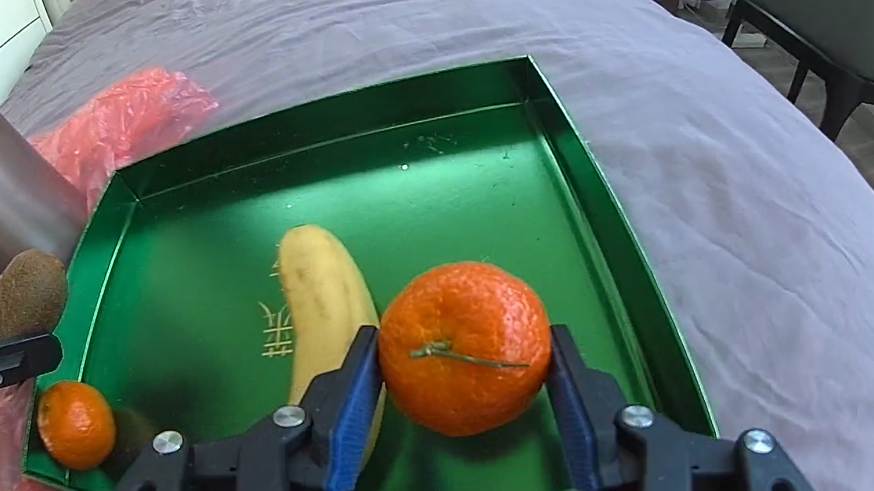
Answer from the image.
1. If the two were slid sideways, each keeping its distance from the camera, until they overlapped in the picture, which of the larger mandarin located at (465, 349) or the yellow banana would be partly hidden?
The yellow banana
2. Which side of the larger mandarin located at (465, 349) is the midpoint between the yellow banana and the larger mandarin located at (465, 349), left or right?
Left
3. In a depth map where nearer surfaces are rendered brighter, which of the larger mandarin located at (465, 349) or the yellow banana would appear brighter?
The larger mandarin
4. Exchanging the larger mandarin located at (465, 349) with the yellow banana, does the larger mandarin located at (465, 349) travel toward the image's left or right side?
Left
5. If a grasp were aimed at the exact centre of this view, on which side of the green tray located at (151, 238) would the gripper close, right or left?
Right
